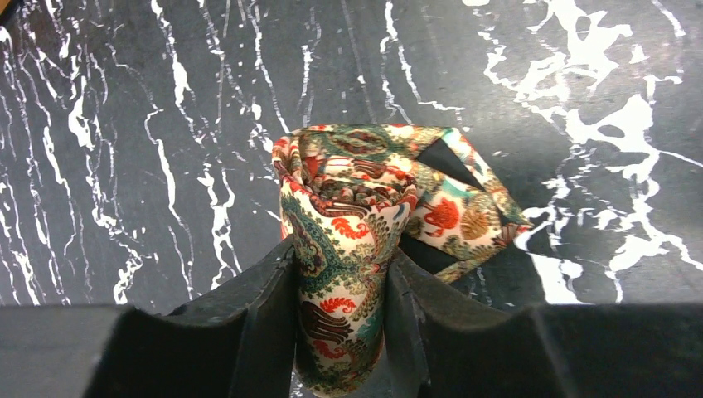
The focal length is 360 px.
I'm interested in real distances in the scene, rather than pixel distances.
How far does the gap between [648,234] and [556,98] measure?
0.07 meters

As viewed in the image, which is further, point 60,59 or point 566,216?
point 60,59

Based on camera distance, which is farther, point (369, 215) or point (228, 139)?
point (228, 139)

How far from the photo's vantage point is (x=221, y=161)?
0.765ft

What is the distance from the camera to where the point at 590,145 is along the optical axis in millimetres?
146

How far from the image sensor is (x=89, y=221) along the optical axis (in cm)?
30.9

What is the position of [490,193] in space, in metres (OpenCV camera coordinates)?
(0.064, -0.004, 0.157)

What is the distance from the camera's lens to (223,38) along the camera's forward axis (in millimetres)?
219

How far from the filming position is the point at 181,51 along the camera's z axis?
0.773ft

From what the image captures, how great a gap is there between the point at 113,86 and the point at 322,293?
0.26 metres

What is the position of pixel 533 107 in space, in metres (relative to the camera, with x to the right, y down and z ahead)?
(0.081, -0.041, 0.153)

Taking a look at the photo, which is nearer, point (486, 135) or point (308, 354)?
point (308, 354)

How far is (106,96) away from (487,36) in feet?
0.90

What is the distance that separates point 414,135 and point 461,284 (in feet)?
0.25

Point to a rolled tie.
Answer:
(348, 240)

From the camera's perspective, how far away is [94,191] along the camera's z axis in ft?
0.98

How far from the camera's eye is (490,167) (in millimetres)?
163

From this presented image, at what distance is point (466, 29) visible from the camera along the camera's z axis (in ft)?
0.53
